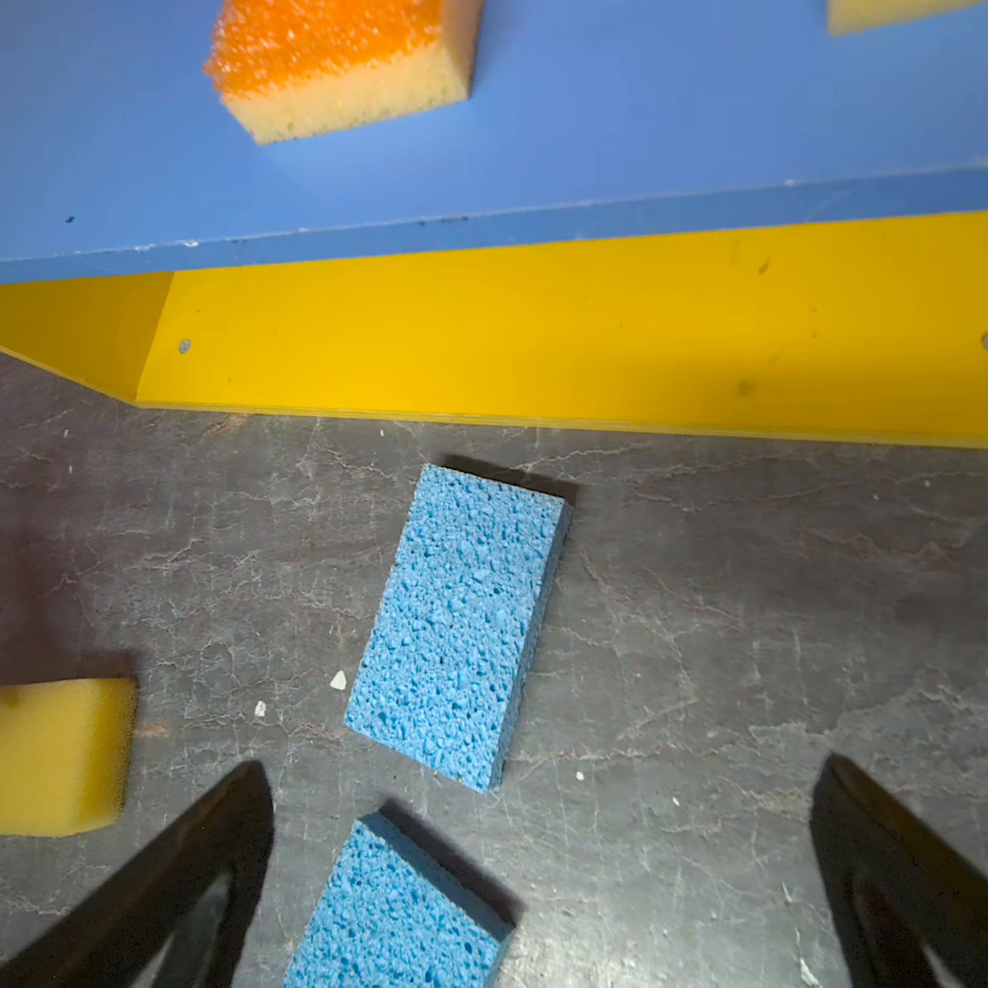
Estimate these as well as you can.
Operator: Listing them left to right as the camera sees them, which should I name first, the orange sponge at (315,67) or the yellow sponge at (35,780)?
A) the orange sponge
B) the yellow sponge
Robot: B
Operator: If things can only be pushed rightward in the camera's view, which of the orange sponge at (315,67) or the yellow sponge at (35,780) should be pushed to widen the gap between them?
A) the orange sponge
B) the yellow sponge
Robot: A
